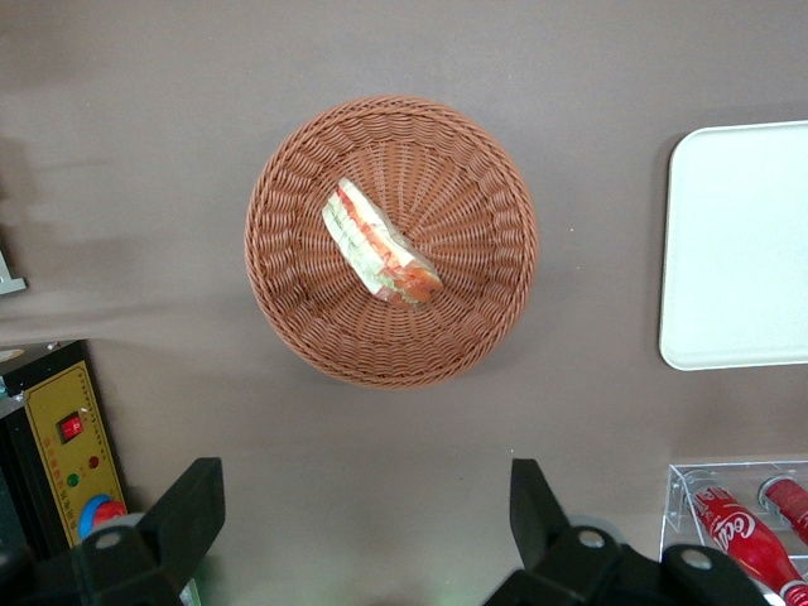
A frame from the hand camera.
Measure the width of the basket from the image. Use m. Number only. -> 0.290
Tell me how far into the scene the basket sits, measured from the camera. Use m. Number only. -> 0.507
